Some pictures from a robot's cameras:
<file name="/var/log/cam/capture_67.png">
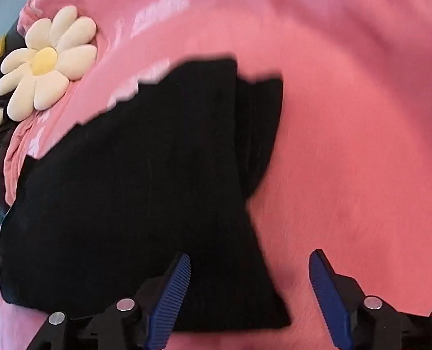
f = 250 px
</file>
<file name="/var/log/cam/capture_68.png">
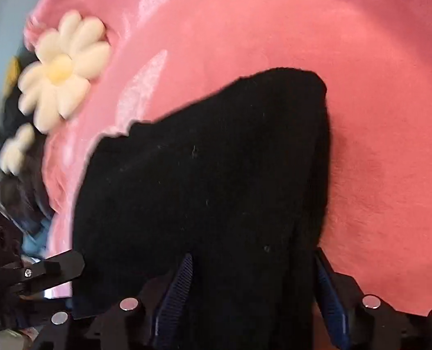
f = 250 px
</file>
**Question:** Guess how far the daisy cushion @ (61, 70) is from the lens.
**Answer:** 33.1 inches

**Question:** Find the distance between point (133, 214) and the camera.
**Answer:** 6.2 inches

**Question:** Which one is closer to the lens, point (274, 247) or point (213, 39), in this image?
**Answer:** point (274, 247)

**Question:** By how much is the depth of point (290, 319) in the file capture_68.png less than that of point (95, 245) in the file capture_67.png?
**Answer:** 3.0 inches

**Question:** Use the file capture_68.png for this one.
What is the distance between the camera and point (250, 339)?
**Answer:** 3.7 inches

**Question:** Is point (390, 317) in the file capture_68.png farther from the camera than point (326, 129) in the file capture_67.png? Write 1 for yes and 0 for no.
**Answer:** 0

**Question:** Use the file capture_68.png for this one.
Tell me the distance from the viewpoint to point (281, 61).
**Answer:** 6.5 inches

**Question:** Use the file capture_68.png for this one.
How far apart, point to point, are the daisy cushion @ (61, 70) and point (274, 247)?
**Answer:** 43.4 inches

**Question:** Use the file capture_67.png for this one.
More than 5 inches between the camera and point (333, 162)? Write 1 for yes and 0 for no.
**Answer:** 1

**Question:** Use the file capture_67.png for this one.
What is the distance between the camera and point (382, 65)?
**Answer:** 7.4 inches

